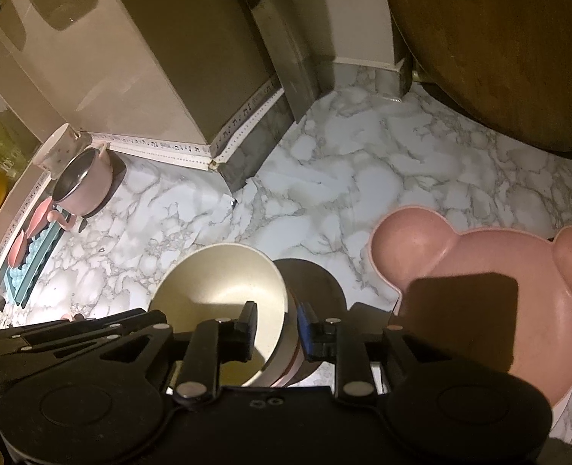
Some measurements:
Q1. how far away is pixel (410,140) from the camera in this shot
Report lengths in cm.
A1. 32.7 centimetres

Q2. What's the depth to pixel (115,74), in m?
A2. 0.237 metres

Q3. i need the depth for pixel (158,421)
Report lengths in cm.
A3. 4.1 centimetres

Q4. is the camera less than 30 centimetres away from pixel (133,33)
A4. yes

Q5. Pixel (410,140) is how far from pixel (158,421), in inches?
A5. 14.8 inches

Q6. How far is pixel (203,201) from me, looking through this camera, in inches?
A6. 14.1 inches

